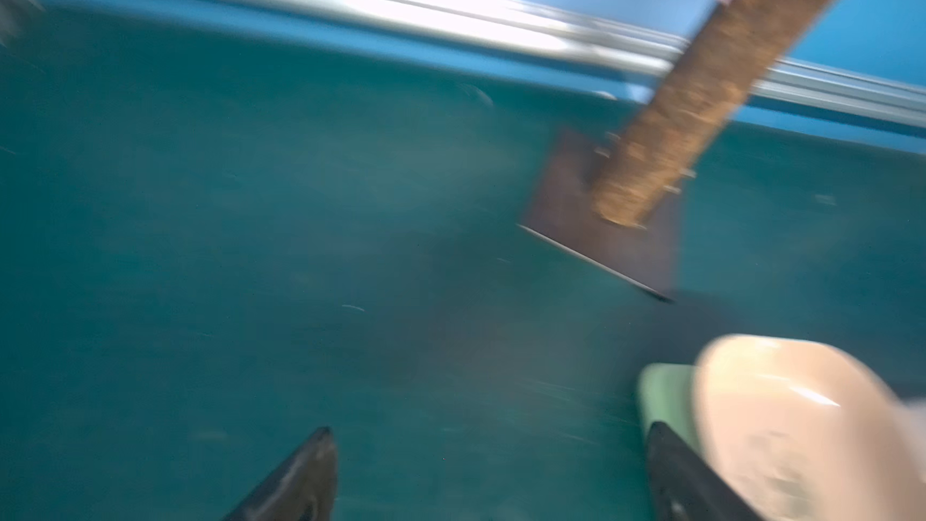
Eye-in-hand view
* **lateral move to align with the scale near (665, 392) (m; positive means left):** -0.120
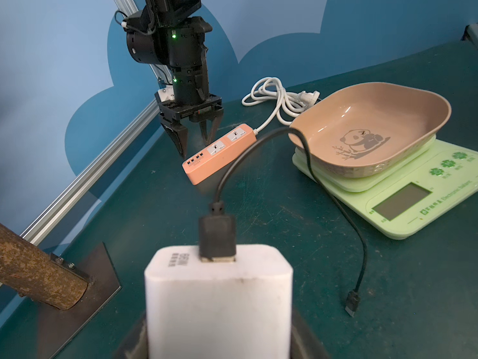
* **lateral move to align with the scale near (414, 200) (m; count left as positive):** -0.202
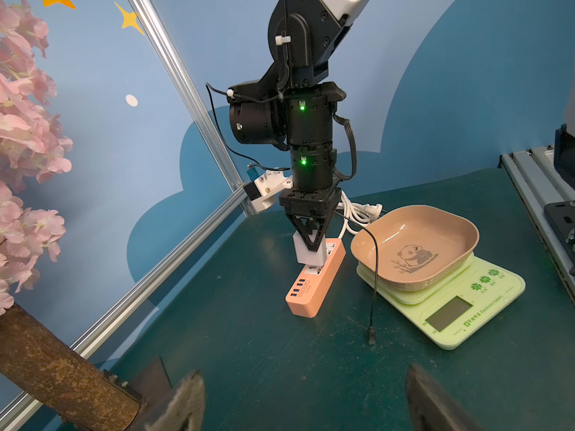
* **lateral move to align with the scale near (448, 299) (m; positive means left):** -0.179
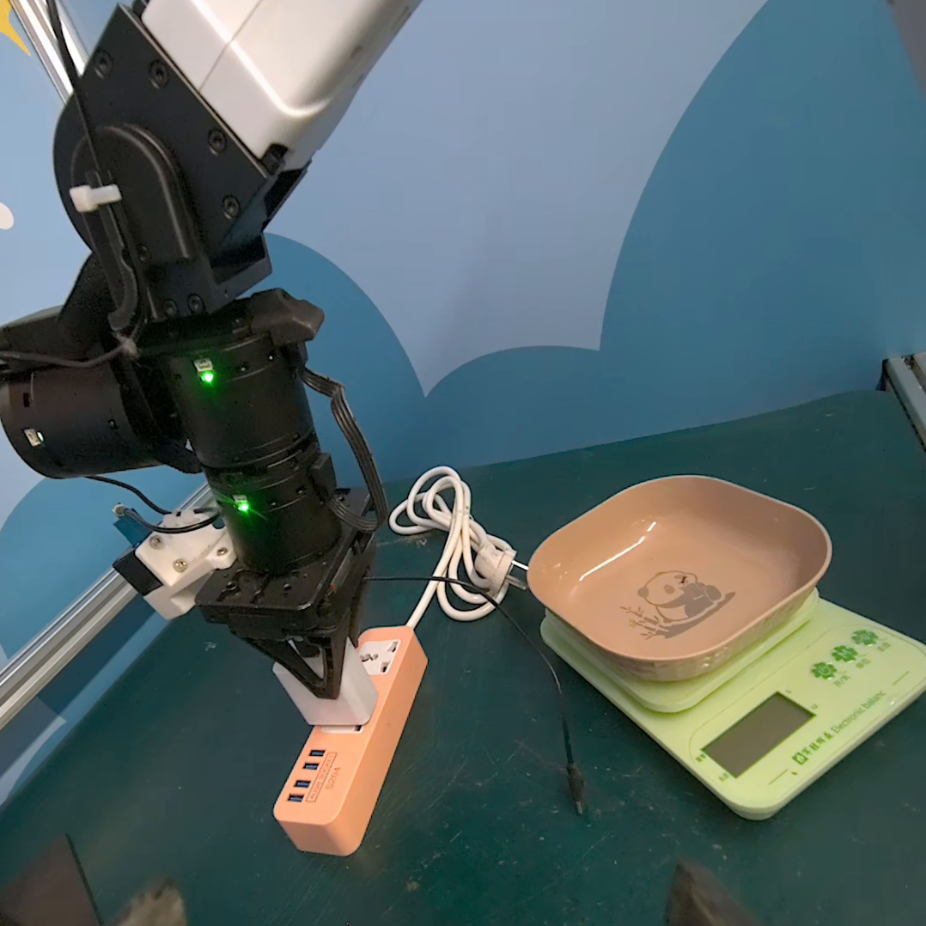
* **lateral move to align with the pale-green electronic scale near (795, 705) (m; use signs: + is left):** -0.187
